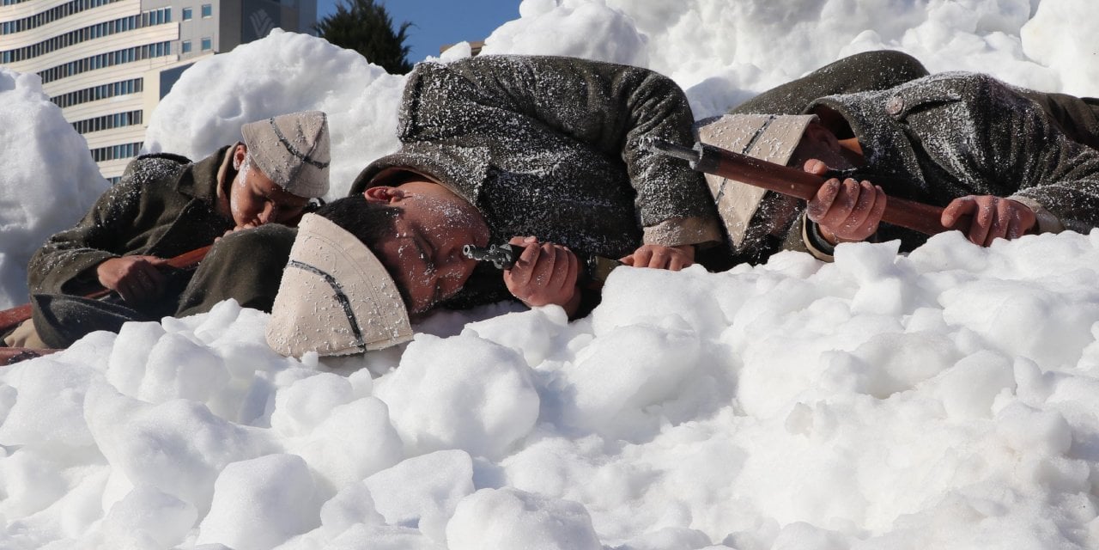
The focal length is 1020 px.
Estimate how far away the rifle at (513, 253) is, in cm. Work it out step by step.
Opposite edges: (463, 248), (608, 275)
True span: about 20.5 cm
Apparent span = sqrt((608 - 463)^2 + (275 - 248)^2) = 147 px
Depth = focal length * true span / apparent span = 1020 * 20.5 / 147 = 142.2 cm
